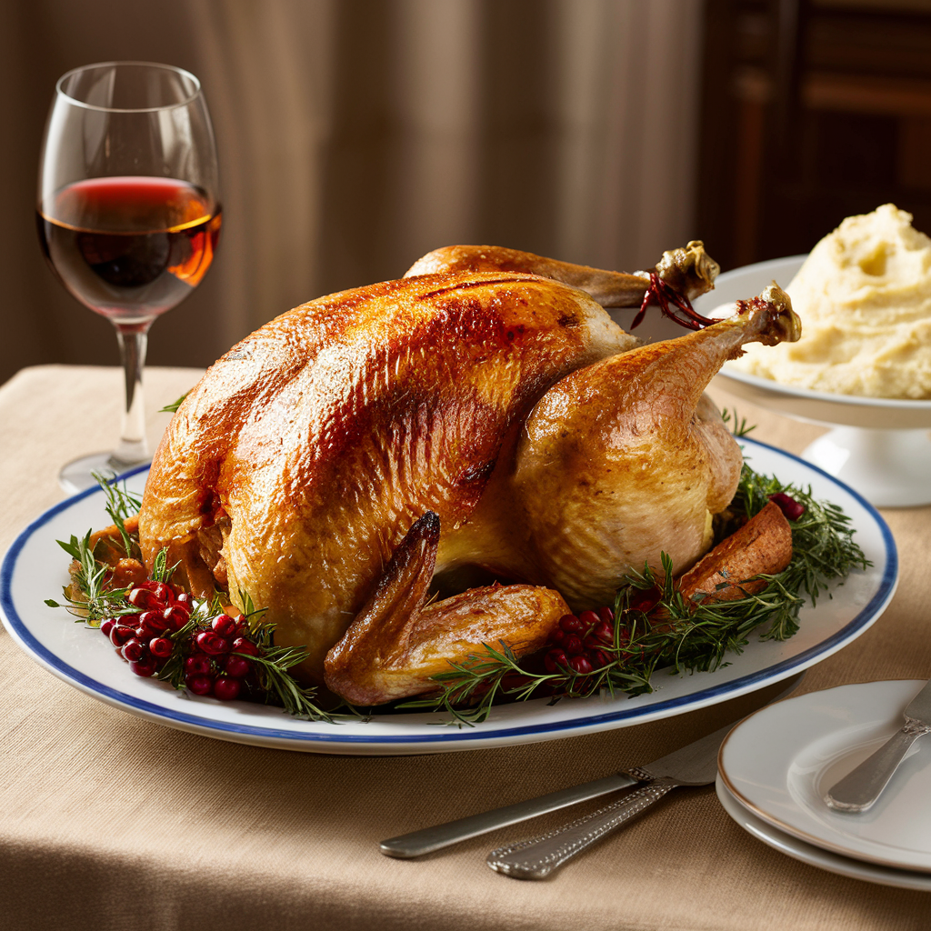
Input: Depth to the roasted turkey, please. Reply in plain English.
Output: About 898 mm.
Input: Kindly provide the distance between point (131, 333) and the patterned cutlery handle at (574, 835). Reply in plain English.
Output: I'd say 553 mm.
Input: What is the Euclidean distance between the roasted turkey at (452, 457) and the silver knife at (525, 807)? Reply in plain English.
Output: ~183 mm
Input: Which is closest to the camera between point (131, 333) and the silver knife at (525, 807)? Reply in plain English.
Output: I'd say the silver knife at (525, 807).
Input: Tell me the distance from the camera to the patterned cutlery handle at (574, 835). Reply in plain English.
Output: Roughly 792 mm.
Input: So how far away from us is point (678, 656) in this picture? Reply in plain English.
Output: Depth: 885 mm.
